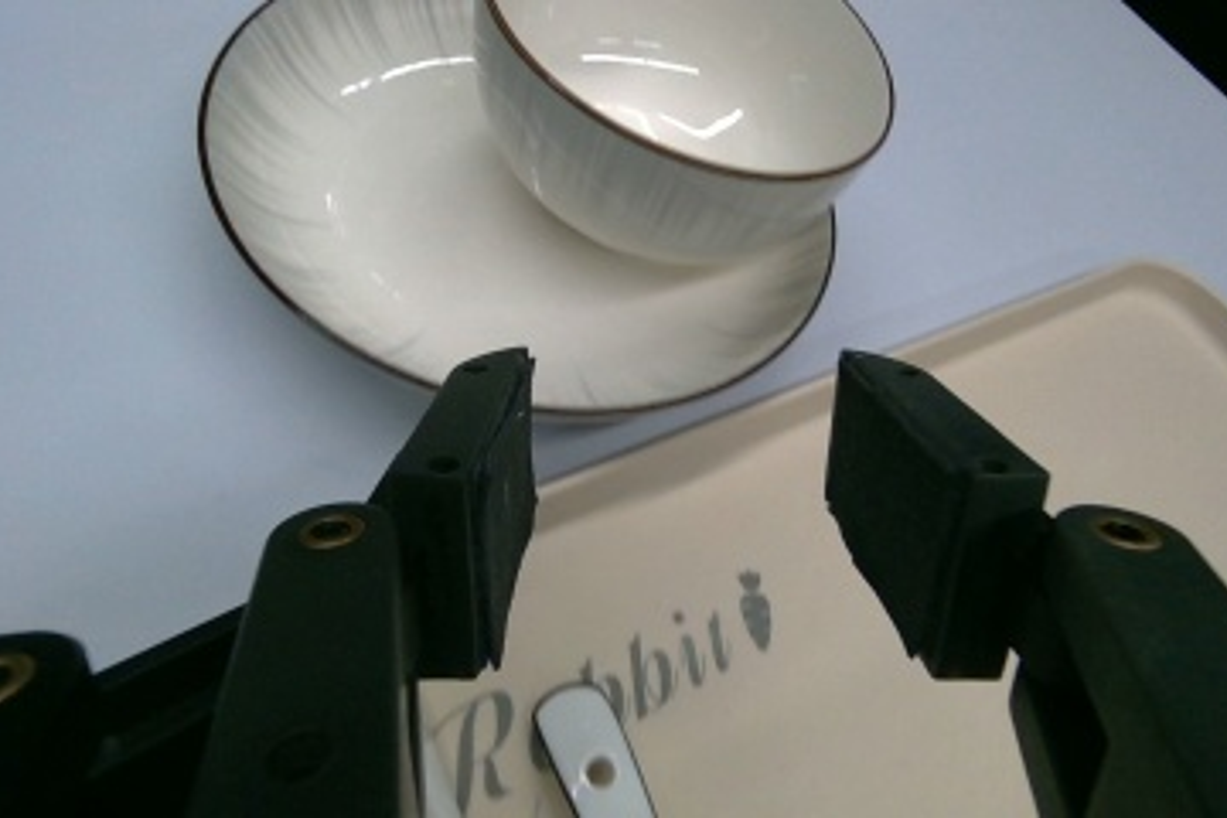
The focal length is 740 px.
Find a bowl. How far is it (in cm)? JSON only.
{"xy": [686, 114], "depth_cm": 23.6}
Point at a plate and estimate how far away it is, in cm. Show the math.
Pixel: (386, 223)
Edges: (215, 62), (748, 373)
Apparent span = √((748 - 215)² + (373 - 62)²) = 617 px
Real span ≈ 16.3 cm
Distance = focal length · real span / apparent span = 740 · 16.3 / 617 = 19.5 cm
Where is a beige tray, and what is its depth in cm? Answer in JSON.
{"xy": [785, 717], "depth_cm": 17.9}
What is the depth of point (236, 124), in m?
0.196
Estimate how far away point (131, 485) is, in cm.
16.7
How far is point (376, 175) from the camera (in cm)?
22.3
